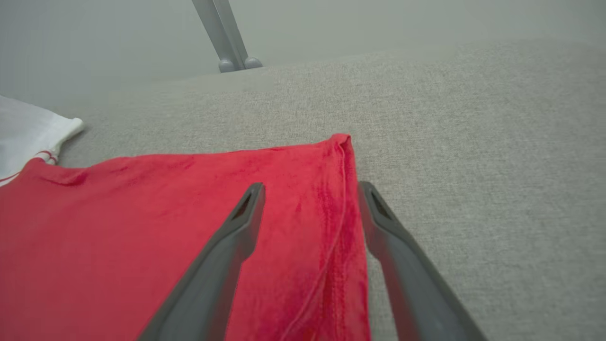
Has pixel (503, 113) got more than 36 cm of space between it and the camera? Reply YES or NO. NO
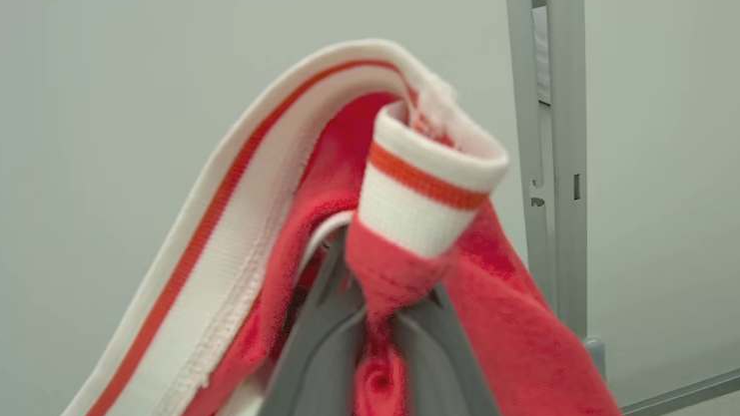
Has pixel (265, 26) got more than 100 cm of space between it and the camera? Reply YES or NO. NO
